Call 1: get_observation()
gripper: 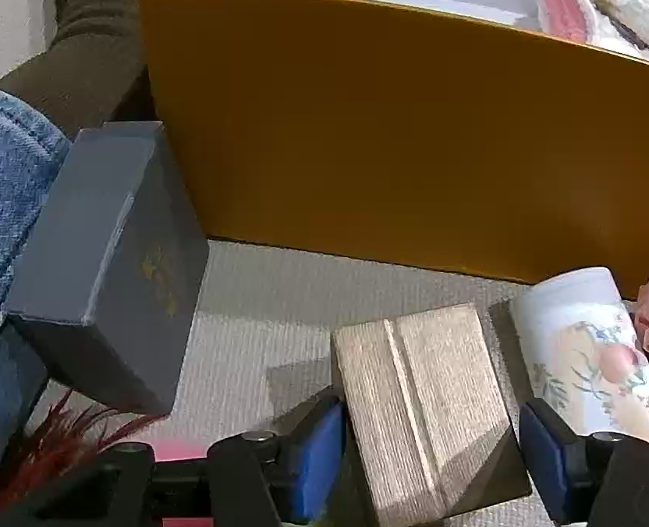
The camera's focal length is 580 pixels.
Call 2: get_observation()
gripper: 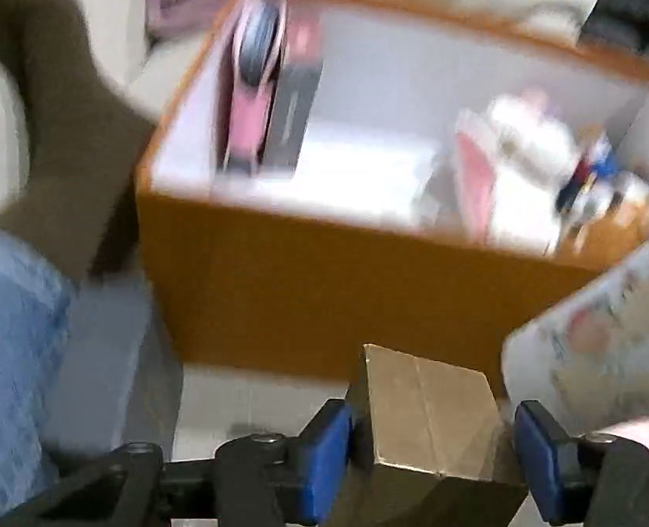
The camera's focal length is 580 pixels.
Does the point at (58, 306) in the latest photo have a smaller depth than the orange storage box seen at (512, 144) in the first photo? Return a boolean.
false
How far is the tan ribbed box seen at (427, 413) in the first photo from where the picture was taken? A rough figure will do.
about 13 cm
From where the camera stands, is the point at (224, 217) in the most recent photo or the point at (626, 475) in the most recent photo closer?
the point at (626, 475) in the most recent photo
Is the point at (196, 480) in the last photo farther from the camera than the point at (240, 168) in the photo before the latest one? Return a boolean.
false
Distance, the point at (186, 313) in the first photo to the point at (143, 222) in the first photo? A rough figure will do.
about 5 cm
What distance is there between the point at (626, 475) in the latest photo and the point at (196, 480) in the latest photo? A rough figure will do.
about 7 cm
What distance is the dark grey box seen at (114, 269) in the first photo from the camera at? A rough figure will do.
about 16 cm
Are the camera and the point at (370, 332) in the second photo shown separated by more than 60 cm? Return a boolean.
false
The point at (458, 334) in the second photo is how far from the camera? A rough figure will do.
about 25 cm
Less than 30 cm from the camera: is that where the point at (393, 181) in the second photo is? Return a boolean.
false
